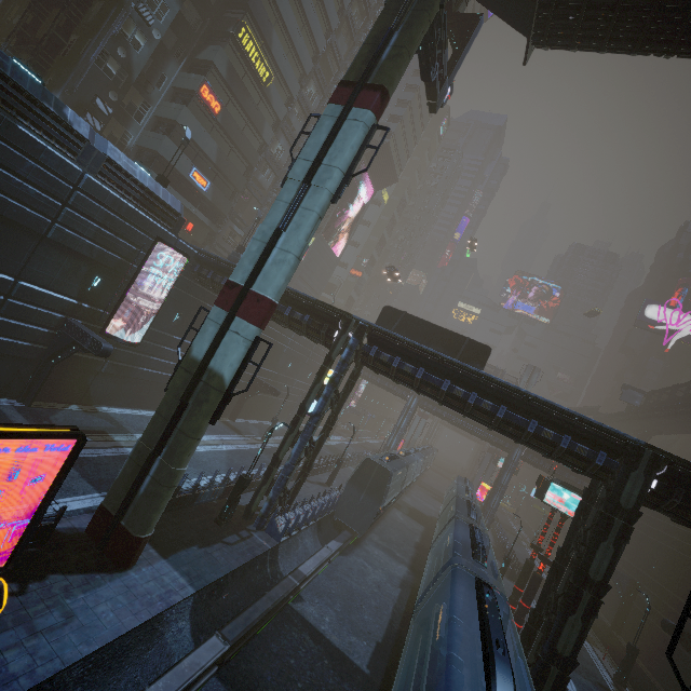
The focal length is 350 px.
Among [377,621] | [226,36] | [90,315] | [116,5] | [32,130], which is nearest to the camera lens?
[32,130]

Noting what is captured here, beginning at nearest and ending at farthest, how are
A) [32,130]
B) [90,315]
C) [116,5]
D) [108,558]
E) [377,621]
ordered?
[108,558], [32,130], [377,621], [90,315], [116,5]

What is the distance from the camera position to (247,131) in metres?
34.7

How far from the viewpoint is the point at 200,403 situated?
38.8 feet

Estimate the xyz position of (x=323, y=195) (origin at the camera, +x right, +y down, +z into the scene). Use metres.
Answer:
(-0.80, -5.41, 12.50)

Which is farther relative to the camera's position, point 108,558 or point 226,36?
point 226,36

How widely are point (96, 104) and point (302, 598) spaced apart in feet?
111

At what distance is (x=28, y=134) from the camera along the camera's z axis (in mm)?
14453

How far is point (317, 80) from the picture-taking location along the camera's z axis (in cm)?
4106

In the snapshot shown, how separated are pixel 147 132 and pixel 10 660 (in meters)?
34.1

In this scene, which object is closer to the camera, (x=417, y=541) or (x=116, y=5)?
(x=116, y=5)

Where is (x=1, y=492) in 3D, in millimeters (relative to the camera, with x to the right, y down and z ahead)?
(-11866, 5085, 11922)

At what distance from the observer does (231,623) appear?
39.4 feet

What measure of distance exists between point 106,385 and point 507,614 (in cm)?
3004

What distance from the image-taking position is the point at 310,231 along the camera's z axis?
12.5m

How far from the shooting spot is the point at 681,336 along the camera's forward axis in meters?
68.1

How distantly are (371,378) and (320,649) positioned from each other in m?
36.3

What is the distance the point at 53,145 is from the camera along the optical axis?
15.8m

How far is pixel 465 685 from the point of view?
9516 mm

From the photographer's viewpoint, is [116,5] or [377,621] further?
[116,5]

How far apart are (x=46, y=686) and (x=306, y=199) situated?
1486 centimetres

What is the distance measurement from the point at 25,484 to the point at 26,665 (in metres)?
7.26

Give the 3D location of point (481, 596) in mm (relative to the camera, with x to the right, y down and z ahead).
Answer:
(4084, 7566, 10414)
